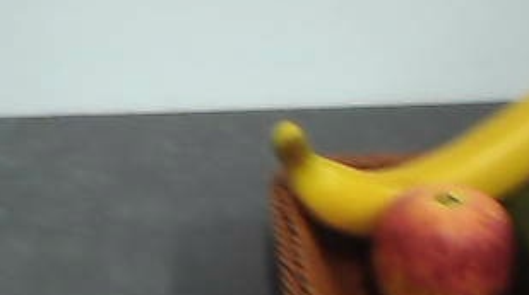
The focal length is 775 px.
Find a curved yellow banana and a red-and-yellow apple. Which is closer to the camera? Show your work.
Curved yellow banana: pixel (451, 156), depth ≈ 44.1 cm
Red-and-yellow apple: pixel (444, 253), depth ≈ 36.9 cm
Compare the depths: 36.9 < 44.1
Closer to the camera: red-and-yellow apple
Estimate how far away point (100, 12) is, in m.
0.71
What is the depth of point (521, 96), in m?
0.76
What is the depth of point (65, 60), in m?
0.73
